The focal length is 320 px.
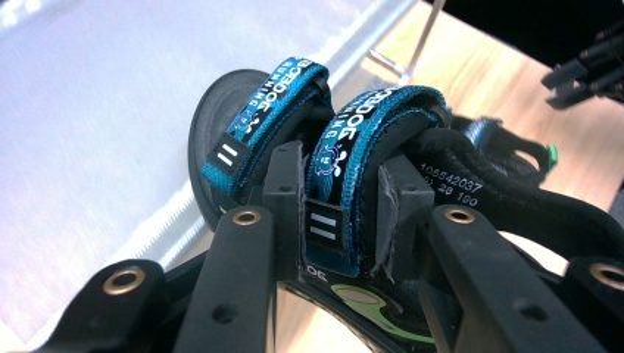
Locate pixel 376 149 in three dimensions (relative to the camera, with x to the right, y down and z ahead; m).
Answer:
(0.020, -0.009, 0.101)

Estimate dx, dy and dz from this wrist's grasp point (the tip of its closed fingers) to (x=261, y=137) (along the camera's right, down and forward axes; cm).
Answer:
(-2.5, -1.1, 1.8)

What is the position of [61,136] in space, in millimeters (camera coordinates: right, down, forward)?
(-176, -29, 222)

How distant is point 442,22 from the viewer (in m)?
0.52

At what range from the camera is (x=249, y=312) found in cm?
5.2

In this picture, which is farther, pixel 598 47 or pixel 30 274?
pixel 598 47

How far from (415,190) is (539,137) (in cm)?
45.6

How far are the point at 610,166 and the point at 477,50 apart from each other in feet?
0.79

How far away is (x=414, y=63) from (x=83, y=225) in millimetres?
425

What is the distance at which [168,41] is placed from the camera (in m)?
0.26

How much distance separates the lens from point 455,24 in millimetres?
516

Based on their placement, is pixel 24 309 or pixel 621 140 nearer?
pixel 24 309

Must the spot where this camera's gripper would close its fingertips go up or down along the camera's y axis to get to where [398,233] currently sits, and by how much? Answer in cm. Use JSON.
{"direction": "down", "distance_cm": 2.0}

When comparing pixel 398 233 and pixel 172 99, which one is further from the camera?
pixel 172 99

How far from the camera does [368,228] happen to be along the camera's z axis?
0.330 feet

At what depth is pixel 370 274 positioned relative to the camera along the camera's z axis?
0.335 ft

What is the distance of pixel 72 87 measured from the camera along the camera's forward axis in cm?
23.9

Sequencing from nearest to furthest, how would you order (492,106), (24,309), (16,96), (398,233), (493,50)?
(398,233), (24,309), (16,96), (492,106), (493,50)

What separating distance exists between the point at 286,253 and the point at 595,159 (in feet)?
1.68

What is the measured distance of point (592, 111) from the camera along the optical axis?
452mm

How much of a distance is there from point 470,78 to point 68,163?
49.6 cm

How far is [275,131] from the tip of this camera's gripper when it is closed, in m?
0.03

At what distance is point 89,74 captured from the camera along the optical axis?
0.24 metres

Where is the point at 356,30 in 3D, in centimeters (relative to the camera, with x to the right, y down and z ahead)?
(3.6, -11.8, 25.6)

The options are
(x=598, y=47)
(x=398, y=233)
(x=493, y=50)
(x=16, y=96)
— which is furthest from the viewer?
(x=493, y=50)

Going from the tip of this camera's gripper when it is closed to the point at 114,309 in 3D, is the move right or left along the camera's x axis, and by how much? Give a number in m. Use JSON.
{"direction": "left", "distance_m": 0.038}

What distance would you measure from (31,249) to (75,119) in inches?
3.67
